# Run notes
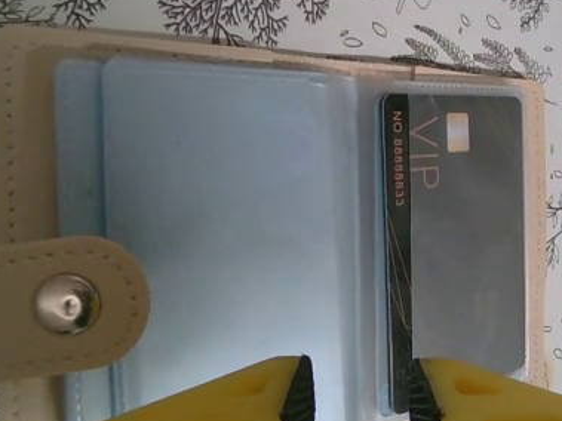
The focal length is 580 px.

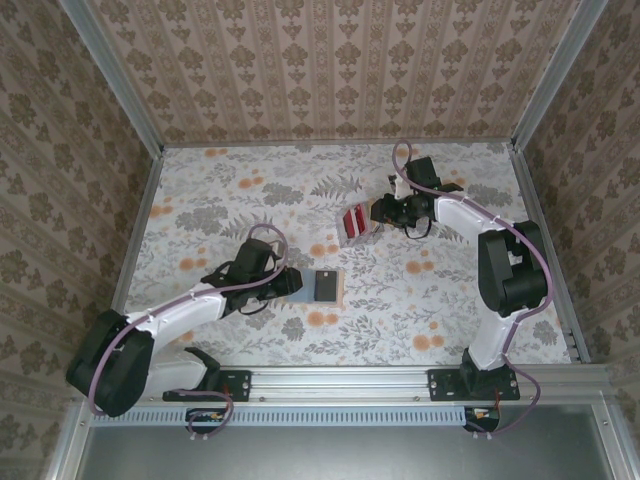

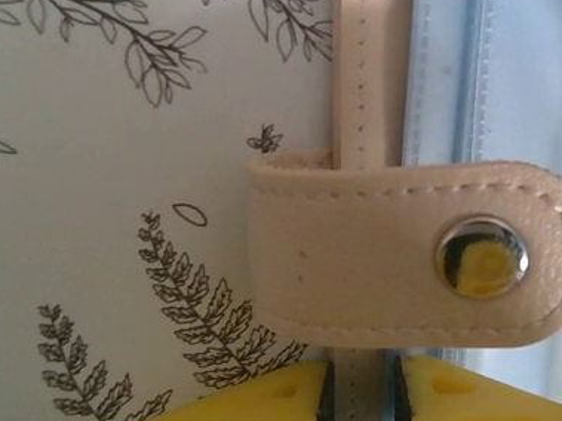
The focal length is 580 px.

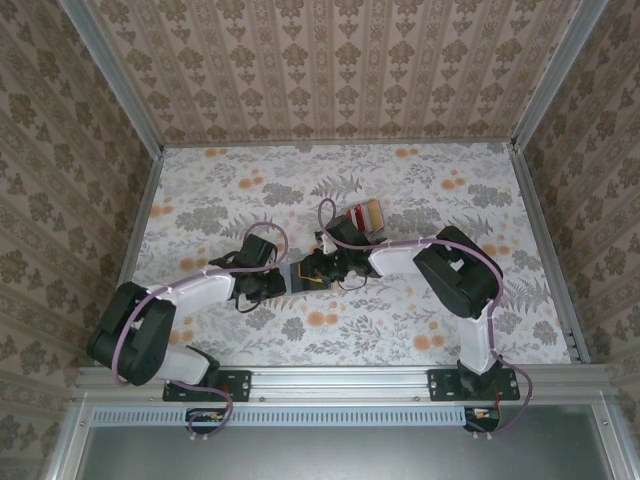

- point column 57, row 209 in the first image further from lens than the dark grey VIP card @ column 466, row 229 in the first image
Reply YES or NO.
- NO
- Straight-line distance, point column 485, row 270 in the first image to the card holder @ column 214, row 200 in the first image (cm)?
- 8.7 cm
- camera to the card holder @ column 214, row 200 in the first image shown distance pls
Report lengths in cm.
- 12.7 cm
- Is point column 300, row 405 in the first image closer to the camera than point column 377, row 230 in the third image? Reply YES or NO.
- NO
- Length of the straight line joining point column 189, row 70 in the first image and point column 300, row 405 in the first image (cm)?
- 7.3 cm
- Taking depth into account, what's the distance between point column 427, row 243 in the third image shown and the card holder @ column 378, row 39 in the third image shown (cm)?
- 3.2 cm
